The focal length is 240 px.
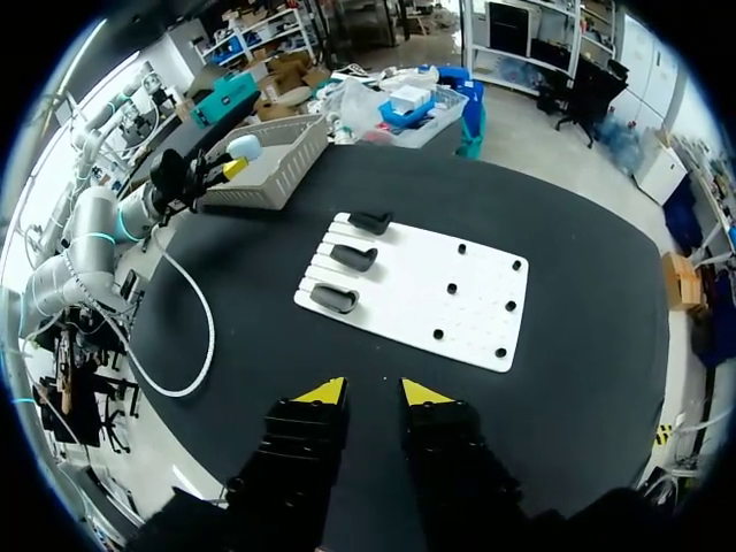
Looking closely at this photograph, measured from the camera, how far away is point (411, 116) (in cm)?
59.7

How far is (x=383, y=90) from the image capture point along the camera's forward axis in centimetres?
85.2

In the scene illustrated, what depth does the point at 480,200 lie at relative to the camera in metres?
0.351

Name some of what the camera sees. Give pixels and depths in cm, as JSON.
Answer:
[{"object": "flat white peg board", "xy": [460, 305], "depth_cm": 28.7}]

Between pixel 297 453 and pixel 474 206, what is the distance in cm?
38.7

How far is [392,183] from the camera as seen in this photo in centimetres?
39.5

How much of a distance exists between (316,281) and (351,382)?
0.147 m

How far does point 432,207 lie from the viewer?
360 millimetres

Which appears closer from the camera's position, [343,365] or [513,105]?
[343,365]

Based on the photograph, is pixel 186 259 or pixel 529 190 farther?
pixel 186 259

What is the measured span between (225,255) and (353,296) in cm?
29.8

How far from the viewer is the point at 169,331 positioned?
0.369 metres

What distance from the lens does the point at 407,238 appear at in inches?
13.22

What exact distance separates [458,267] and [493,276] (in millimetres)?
50

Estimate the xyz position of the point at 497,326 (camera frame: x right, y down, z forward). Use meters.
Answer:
(0.152, 0.046, 0.268)

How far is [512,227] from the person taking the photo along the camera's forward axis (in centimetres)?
32.3

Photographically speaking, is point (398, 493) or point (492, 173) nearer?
point (398, 493)

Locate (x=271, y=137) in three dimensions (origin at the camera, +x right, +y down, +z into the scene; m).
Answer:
(-0.268, -0.401, 0.511)
